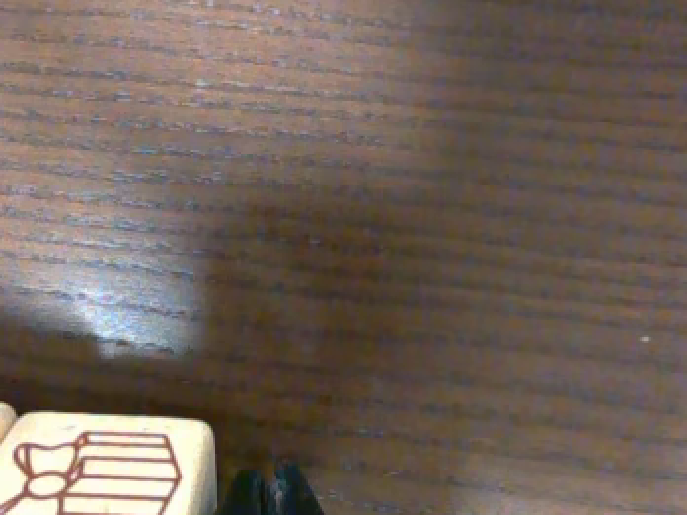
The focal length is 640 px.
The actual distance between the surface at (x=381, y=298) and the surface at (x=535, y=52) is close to 4.1cm.
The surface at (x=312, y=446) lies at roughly 9.9cm from the camera.
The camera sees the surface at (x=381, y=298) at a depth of 9.8cm.
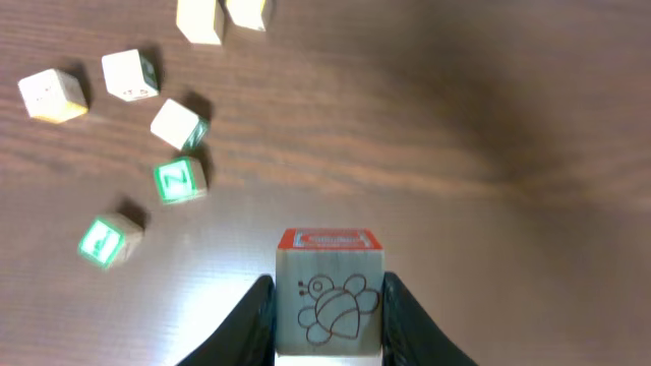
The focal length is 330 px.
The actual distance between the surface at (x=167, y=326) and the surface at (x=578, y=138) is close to 42.4cm.
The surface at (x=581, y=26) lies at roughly 32.0cm from the camera.
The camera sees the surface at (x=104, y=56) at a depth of 30.3cm.
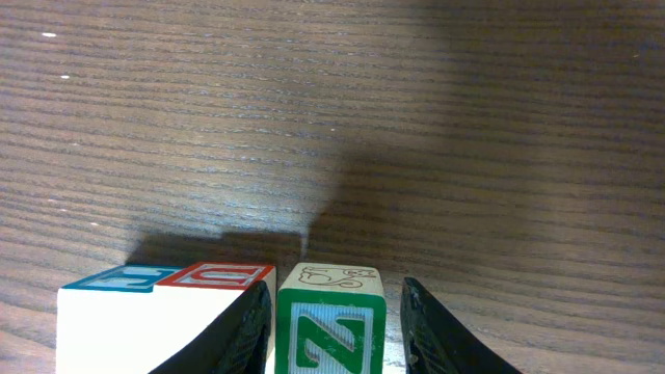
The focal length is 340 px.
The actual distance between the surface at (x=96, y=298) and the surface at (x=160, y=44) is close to 9.2cm.
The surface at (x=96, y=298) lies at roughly 9.6cm from the camera.
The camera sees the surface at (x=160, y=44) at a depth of 12.7cm.
